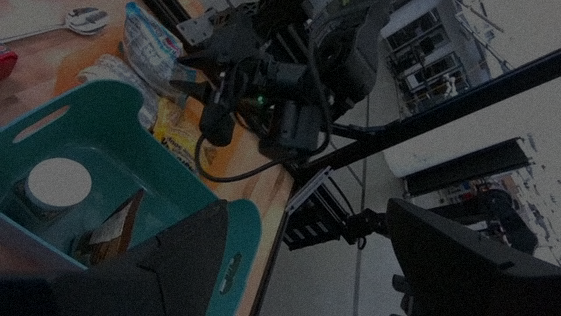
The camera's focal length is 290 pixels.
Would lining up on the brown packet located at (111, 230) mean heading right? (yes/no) no
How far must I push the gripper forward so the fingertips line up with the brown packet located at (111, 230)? 13.8 centimetres
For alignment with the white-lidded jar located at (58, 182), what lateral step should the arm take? left by 20.2 centimetres
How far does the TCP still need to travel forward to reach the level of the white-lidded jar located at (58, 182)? 12.1 centimetres
